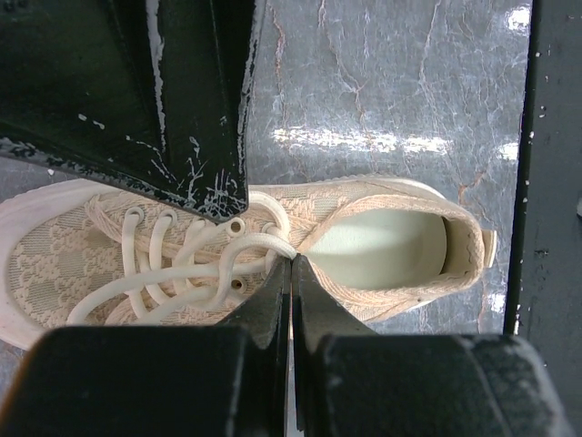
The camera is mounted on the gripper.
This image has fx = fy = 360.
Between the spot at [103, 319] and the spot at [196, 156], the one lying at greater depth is the spot at [103, 319].
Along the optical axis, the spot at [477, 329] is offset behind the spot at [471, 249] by 96 mm.
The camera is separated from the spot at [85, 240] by 168 mm.
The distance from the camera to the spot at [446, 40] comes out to 229 mm.
